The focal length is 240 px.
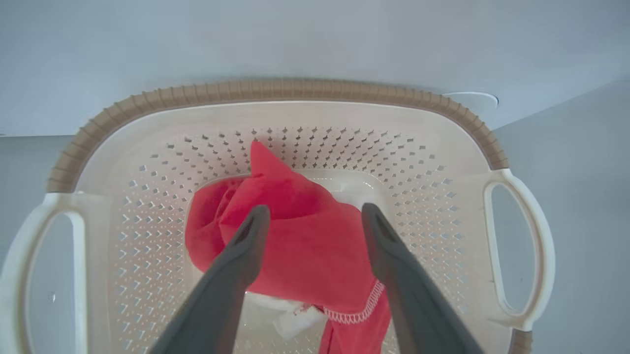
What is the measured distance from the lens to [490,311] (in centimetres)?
16.0

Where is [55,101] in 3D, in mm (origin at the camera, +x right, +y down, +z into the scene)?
(-178, -49, 155)

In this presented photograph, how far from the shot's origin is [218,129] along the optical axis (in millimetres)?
175

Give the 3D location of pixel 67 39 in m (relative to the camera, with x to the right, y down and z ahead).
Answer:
(-0.113, -0.060, 0.102)

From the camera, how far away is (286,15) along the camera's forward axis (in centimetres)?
10.2

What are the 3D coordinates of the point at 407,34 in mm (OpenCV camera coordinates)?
(47, -69, 119)

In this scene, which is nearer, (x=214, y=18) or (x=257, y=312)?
(x=214, y=18)

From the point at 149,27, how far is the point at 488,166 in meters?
0.20

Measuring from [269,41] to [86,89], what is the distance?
0.413ft

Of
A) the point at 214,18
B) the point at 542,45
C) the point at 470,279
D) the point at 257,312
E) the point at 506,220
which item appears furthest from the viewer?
the point at 506,220

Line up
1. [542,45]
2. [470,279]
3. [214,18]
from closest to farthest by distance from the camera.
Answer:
[214,18], [542,45], [470,279]

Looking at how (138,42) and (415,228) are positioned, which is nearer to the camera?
(138,42)

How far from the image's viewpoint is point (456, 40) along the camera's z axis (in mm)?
126

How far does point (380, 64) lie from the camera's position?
0.14 m

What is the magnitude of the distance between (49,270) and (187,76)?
10.43 inches

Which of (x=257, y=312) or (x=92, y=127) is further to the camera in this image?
(x=257, y=312)

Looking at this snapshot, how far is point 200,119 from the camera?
166mm

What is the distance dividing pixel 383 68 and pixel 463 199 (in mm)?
113

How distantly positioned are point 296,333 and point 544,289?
21.5 centimetres

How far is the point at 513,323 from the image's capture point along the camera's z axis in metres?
0.14

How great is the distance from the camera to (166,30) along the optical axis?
104mm

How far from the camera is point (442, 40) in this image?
12.6 centimetres

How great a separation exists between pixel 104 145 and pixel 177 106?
52mm
